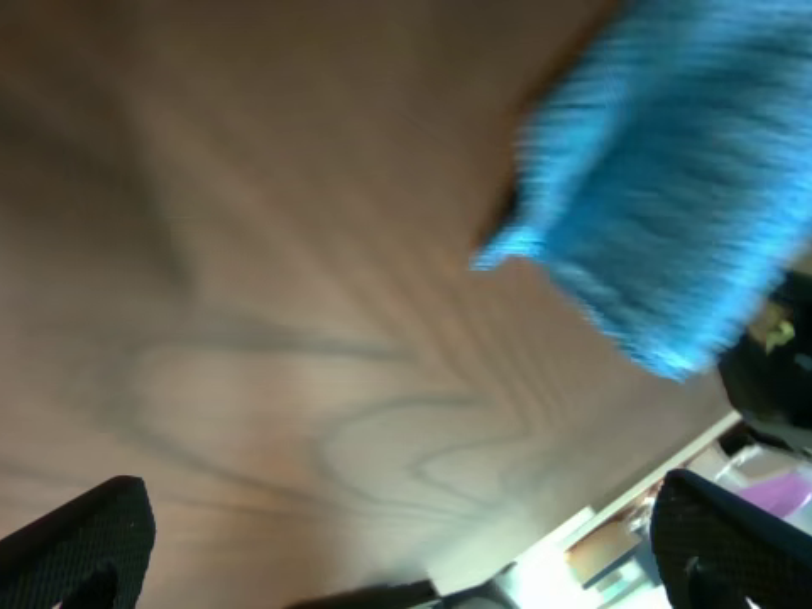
the blue cloth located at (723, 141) along-axis offset from fingertips (cm) = 4.6
the blue cloth above/below tool axis (wrist cam) (cm) = 5.3 up
the blue cloth left/right of gripper = right
